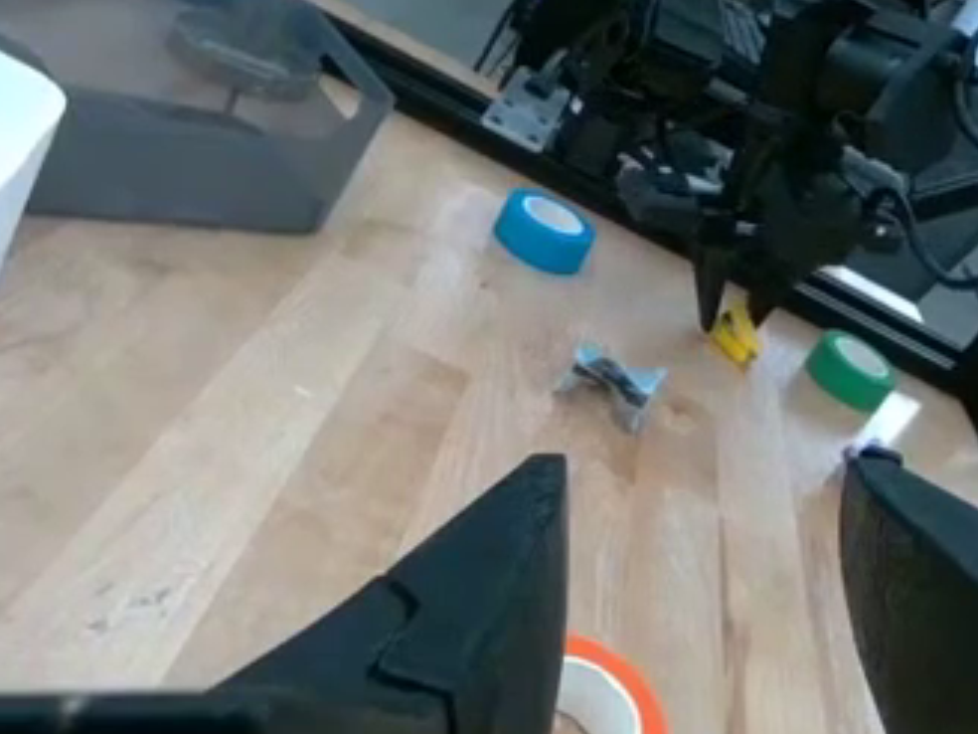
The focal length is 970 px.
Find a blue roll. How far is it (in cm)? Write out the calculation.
Position in the image: (547, 234)
Edges: (501, 212), (586, 254)
Size in the image = sqrt((586 - 501)^2 + (254 - 212)^2) = 95 px
Real size ≈ 6.0 cm
Distance from the camera = focal length * real size / size in the image = 970 * 6.0 / 95 = 61.3 cm
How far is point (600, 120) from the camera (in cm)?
72.4
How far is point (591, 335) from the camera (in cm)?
56.5
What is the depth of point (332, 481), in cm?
36.9
